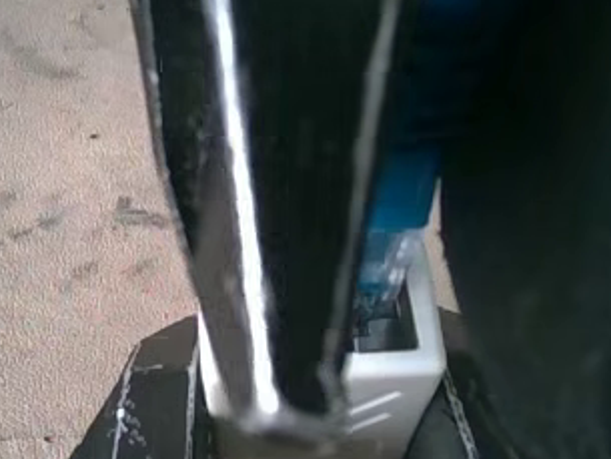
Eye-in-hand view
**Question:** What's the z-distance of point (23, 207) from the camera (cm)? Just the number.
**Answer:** 11.1

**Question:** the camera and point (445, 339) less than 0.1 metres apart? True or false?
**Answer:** true

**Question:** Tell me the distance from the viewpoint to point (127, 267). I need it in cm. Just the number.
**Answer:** 10.8

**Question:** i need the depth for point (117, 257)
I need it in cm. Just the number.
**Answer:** 10.9

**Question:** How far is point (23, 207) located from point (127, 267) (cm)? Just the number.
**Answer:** 1.8

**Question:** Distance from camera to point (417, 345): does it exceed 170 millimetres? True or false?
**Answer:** false

